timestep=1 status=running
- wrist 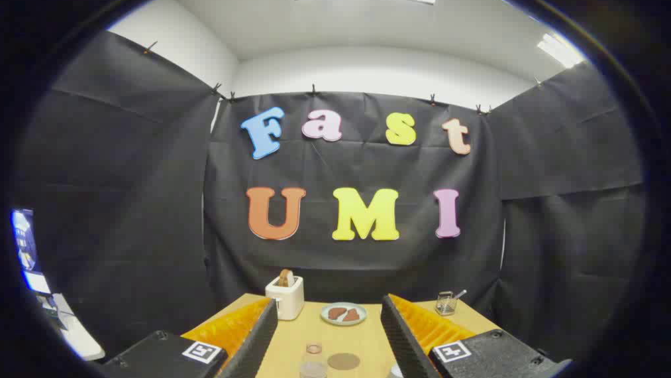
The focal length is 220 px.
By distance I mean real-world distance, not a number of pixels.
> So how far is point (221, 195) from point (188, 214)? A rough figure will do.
Close to 216 mm.
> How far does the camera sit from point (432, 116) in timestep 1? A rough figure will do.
Maybe 1245 mm.
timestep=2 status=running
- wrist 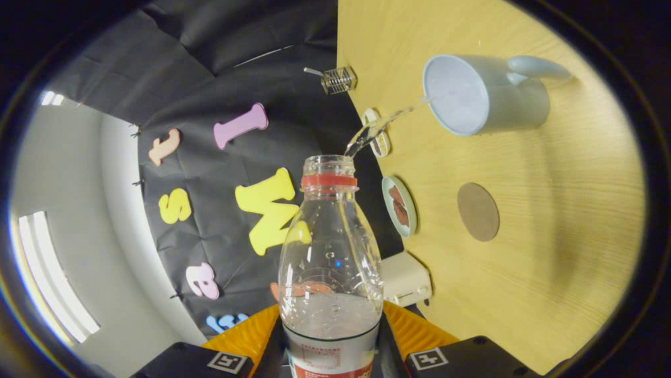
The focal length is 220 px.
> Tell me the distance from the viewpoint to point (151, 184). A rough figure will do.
Point (151, 184) sits about 973 mm away.
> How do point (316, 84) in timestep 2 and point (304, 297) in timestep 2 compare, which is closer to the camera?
Point (304, 297) in timestep 2 is closer.
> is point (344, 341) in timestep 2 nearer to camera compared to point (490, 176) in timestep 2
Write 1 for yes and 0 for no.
1
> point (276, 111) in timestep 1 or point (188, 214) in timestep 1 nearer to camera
Going with point (188, 214) in timestep 1.
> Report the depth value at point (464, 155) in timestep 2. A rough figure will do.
Its depth is about 284 mm.
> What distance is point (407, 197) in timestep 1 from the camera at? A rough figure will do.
It's about 1115 mm away.
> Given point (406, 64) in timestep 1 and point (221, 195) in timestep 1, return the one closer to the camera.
Point (221, 195) in timestep 1, it seems.
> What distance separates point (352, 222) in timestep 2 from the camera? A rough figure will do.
105 mm, roughly.
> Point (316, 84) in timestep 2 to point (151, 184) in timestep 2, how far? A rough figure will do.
Around 1135 mm.
